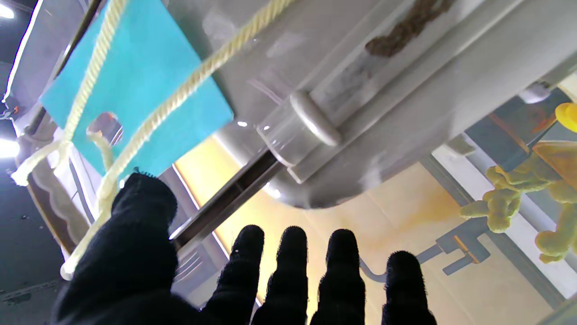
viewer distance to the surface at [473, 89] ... 10 centimeters
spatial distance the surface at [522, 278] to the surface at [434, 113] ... 35 centimeters
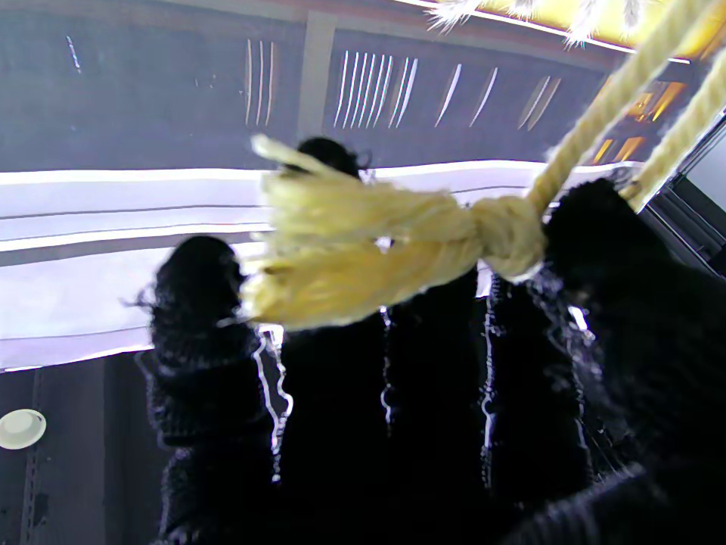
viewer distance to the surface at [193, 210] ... 51 centimeters
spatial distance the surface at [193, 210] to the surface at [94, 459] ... 158 centimeters
